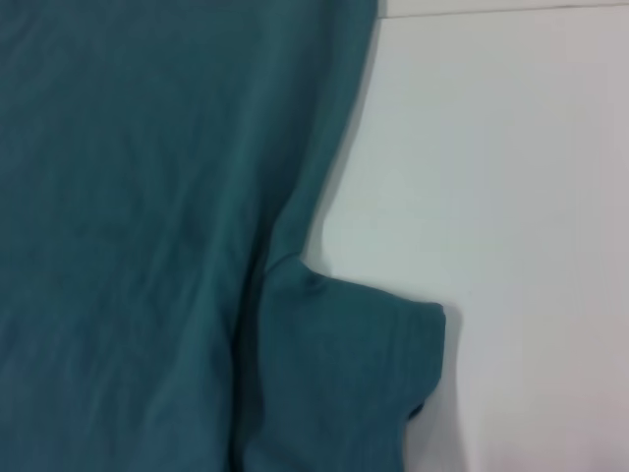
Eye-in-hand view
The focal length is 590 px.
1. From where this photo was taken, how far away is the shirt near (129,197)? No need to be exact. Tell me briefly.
Measured from the camera, the shirt near (129,197) is 31 cm away.
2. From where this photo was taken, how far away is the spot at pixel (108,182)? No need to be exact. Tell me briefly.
Measured from the camera, the spot at pixel (108,182) is 32 cm away.
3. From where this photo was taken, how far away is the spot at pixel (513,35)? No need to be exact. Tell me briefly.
Measured from the camera, the spot at pixel (513,35) is 32 cm away.
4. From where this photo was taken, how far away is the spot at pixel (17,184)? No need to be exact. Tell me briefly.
Measured from the camera, the spot at pixel (17,184) is 33 cm away.
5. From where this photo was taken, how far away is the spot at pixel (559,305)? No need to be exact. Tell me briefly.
Measured from the camera, the spot at pixel (559,305) is 25 cm away.
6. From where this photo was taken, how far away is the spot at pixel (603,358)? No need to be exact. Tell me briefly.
Measured from the camera, the spot at pixel (603,358) is 24 cm away.
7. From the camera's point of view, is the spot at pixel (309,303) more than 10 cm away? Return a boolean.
true
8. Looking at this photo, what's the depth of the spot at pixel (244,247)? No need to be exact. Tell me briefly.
In camera coordinates, the spot at pixel (244,247) has a depth of 27 cm.
